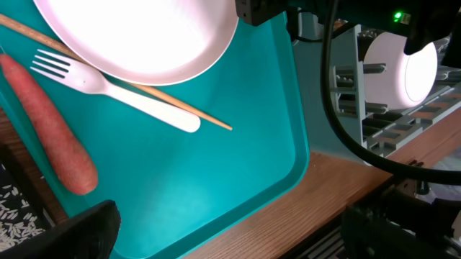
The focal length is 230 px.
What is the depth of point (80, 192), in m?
0.214
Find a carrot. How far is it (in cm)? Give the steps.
Position in the image: (73, 165)
Edge pixels: (14, 60), (88, 192)
Apparent size = √((88 - 14)² + (192 - 60)²) = 151 px
Actual size ≈ 12.4 cm
Distance = focal length · actual size / apparent size = 230 · 12.4 / 151 = 18.9 cm
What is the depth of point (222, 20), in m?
0.260
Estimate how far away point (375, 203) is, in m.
0.464
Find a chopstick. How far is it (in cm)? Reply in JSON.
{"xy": [47, 39], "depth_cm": 19.7}
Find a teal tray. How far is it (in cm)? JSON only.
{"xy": [188, 182], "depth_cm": 28.7}
